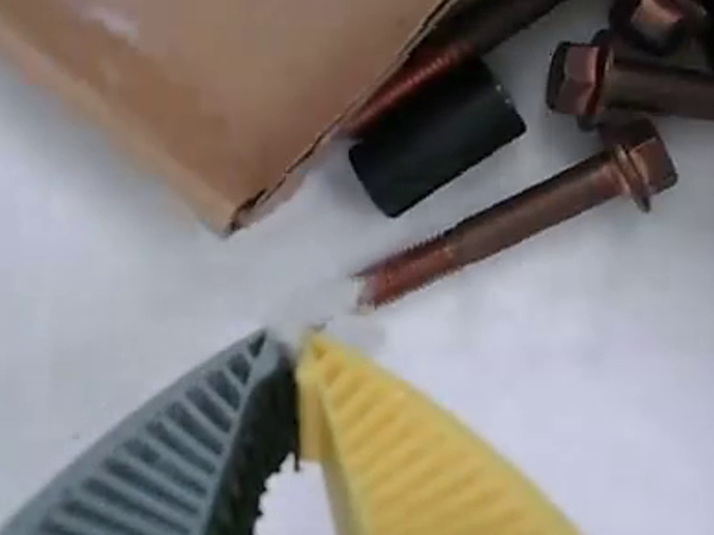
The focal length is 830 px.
Q: In the actual world, the surface at column 347, row 207 is how far from the loose bolt located at column 521, row 209? Give it in centimetres.
A: 4.2 cm.
Q: Can you measure the surface at column 537, row 277 to the surface at column 510, row 91? Give it in centimetres.
A: 4.4 cm.
Q: depth of the loose bolt located at column 521, row 209
Give it in centimetres.
A: 18.6 cm.
Q: What's the distance from my viewpoint to the surface at column 580, row 200? Give it in centimetres.
A: 18.1 cm.
Q: how far away is the surface at column 174, row 329 from the camera in this shot
Give it in centimetres.
A: 21.8 cm.
